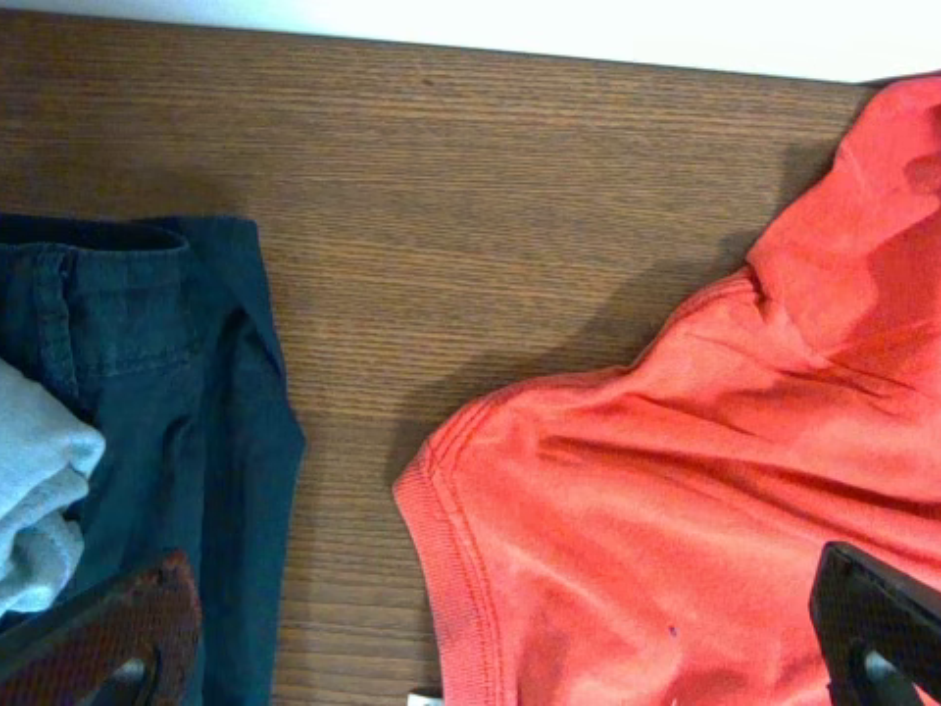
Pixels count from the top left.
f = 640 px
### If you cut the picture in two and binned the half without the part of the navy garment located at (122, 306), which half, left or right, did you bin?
right

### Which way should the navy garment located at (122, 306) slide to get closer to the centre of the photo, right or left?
right

